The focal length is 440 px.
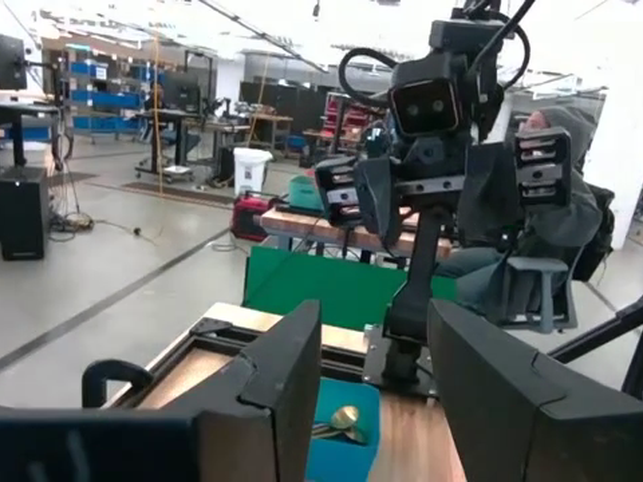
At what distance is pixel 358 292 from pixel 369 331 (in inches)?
33.77

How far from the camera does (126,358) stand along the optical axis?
7.324ft

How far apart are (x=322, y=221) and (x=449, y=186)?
4.916 ft

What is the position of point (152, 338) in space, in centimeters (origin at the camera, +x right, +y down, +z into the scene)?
(-94.0, 54.0, 243.9)

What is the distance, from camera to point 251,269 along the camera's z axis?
187.2 cm

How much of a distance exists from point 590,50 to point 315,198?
4226mm

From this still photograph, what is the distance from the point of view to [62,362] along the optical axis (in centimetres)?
213.7

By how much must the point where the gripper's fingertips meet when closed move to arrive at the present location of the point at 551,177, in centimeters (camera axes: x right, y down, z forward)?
(14.5, -6.4, 18.5)

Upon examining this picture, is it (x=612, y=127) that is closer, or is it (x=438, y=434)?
(x=438, y=434)

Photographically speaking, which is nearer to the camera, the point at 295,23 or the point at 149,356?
the point at 149,356

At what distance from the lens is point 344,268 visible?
68.20 inches

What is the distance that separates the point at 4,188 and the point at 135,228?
125.7cm

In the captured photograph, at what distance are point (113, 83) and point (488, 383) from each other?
20.868ft

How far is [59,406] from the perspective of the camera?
6.057 feet

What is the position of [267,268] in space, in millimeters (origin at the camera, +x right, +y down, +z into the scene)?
(-228, 116, 1846)

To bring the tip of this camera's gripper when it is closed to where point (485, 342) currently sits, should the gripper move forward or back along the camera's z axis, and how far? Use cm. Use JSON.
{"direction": "back", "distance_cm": 2.9}

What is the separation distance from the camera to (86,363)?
214.7cm

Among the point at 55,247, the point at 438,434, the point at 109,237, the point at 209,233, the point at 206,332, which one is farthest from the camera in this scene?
the point at 209,233

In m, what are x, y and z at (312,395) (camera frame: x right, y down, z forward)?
(-0.002, 0.032, 0.091)

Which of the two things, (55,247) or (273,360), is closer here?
(273,360)

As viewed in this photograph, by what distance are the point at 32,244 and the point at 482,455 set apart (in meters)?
3.801

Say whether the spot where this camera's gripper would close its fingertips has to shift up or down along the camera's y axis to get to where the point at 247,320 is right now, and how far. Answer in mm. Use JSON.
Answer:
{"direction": "down", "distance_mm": 140}

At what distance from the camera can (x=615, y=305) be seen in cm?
332.0

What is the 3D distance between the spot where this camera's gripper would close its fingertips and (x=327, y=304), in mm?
1692

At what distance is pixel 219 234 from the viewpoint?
4.351 metres

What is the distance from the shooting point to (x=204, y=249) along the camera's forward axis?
12.749 ft

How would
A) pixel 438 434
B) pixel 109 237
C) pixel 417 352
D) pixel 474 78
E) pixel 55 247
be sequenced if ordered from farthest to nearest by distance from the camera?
pixel 109 237 > pixel 55 247 > pixel 417 352 > pixel 438 434 > pixel 474 78
